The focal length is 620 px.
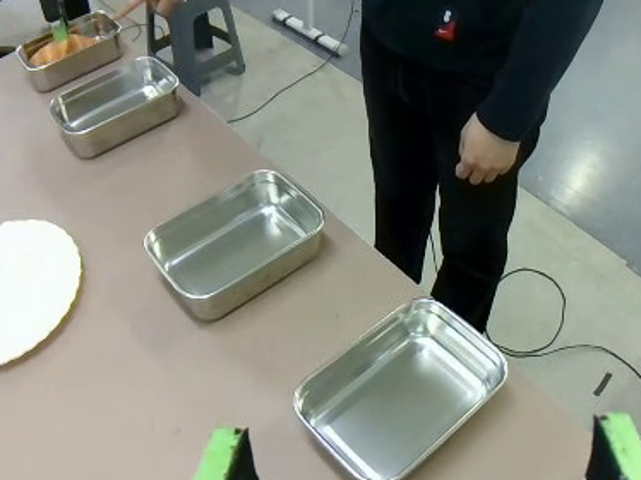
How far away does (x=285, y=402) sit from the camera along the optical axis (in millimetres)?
599

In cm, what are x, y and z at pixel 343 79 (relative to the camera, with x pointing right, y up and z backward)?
(8.9, 67.5, -255.6)

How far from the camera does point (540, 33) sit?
29.01 inches

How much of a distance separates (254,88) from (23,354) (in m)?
2.047

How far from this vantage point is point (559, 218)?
194.0 cm

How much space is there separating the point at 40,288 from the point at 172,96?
343 millimetres

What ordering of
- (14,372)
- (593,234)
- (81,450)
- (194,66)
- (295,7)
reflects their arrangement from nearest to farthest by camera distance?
(81,450), (14,372), (593,234), (194,66), (295,7)

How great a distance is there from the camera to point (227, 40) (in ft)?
8.331

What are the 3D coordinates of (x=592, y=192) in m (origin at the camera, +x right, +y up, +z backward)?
(0.944, 0.172, -2.022)

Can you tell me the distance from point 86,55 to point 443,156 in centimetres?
65.3

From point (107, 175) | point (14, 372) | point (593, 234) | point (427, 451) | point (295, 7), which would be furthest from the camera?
point (295, 7)

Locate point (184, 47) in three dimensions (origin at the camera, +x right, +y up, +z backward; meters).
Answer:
(-0.542, 0.750, -2.315)

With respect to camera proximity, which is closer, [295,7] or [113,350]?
[113,350]

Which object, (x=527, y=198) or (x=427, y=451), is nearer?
(x=427, y=451)

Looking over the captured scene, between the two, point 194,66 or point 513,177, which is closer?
point 513,177

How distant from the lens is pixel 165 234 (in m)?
0.700

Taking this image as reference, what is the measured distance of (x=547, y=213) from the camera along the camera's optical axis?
195.9 centimetres

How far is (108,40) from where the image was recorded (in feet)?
3.301

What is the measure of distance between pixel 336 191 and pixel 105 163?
130.4 centimetres

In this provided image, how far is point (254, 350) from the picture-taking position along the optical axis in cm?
64.1

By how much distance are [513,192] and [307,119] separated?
1.360 m

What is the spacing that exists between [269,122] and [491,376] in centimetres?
192.2

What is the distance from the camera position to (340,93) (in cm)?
249.6
